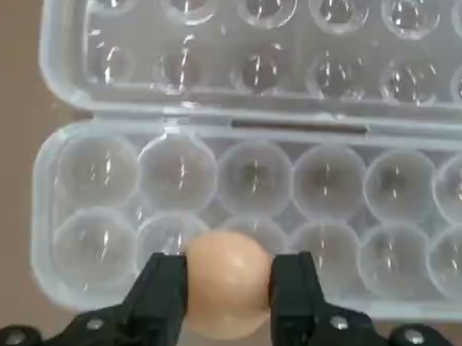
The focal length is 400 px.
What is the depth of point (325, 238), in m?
0.261
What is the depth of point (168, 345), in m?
0.104
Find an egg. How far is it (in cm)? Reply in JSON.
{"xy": [227, 264], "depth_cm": 13.1}
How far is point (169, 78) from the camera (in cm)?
24.7
